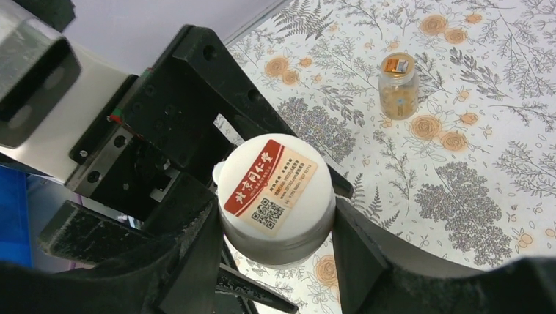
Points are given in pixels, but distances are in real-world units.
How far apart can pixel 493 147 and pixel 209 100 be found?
0.39 metres

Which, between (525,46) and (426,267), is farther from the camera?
(525,46)

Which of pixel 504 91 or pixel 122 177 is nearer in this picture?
pixel 122 177

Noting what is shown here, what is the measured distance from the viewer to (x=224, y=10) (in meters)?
0.69

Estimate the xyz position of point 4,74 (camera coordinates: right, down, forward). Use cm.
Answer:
(-8.2, -2.5, 9.5)

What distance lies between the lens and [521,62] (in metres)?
0.43

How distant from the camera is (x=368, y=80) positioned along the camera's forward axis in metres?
0.51

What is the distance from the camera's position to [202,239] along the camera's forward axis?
0.10m

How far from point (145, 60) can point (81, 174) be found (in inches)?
23.97

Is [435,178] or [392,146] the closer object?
[435,178]

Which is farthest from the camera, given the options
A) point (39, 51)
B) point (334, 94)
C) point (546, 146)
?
point (334, 94)

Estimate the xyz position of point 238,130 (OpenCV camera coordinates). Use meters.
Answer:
(-0.023, -0.015, 0.184)

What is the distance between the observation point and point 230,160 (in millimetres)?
113

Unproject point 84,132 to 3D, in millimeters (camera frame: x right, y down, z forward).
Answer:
(-87, -11, 143)

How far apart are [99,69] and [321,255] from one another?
1.178 ft

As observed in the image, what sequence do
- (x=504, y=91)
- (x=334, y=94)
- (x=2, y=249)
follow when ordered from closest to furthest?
(x=504, y=91)
(x=334, y=94)
(x=2, y=249)

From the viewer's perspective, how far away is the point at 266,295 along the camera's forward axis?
16.1 centimetres

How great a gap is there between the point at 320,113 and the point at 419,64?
0.17 metres

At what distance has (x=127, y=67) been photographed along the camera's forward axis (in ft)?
2.20

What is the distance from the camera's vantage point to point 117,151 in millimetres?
151

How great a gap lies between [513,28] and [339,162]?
12.44 inches

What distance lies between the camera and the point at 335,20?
1.897ft

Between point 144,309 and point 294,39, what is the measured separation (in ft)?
1.94
